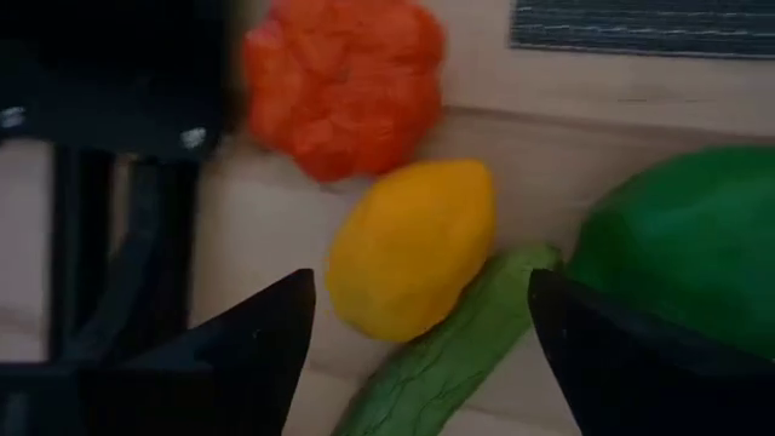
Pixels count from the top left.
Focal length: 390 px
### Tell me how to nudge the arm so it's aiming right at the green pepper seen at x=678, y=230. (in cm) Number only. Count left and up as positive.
[-7.4, 1.4]

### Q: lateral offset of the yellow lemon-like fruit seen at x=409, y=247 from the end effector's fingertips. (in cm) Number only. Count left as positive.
0.3

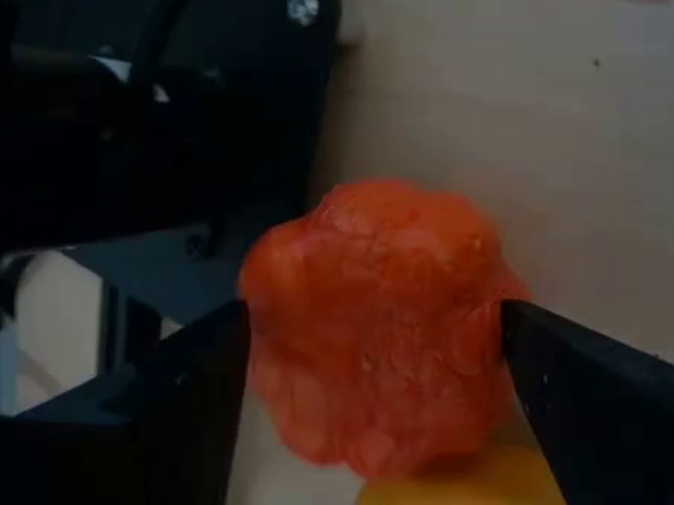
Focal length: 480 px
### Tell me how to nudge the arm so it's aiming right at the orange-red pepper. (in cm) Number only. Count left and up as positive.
[0.3, -0.4]

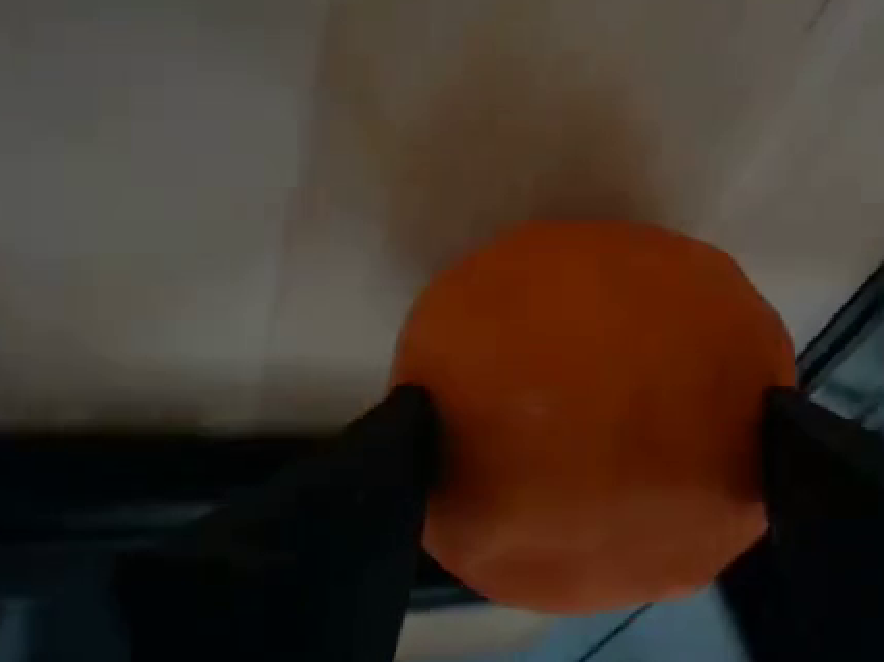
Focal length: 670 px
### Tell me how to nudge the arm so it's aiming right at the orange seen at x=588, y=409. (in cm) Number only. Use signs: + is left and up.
[0.2, 0.8]

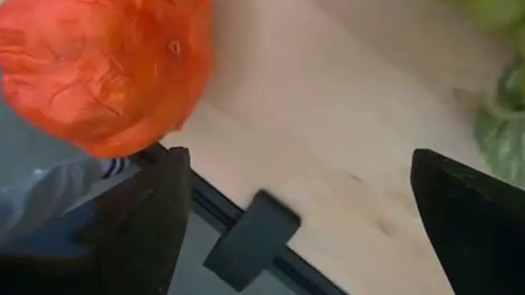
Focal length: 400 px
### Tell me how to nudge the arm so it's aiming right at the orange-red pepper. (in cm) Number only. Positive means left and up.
[6.0, 2.8]

